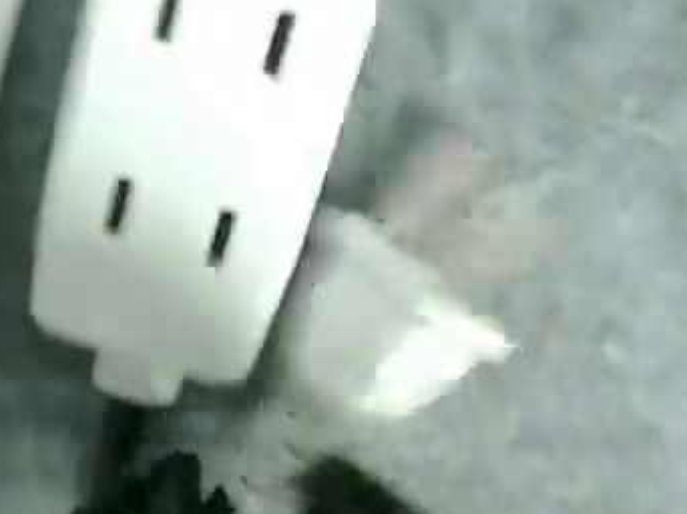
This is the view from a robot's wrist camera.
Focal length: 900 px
Distance (the white plug at x=378, y=332, pixel x=334, y=280):
0.3 inches
line length pixel x=489, y=312 to pixel x=378, y=137:
1.1 inches
Euclidean distance pixel x=372, y=179 to pixel x=318, y=414:
1.3 inches
the white plug at x=378, y=332 range from camera:
4.3 inches
